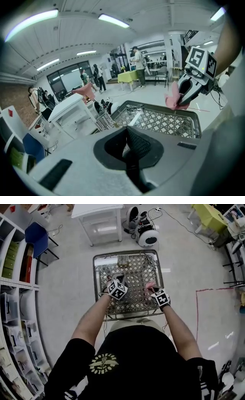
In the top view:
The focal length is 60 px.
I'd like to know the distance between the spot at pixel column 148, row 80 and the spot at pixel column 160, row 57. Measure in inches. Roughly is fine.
Approximately 54 inches
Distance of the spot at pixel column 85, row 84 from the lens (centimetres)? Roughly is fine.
Approximately 240 centimetres
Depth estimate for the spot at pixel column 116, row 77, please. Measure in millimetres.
Approximately 5437 millimetres
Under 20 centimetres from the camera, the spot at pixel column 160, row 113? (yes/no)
No
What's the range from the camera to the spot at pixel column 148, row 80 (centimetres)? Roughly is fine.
Approximately 311 centimetres
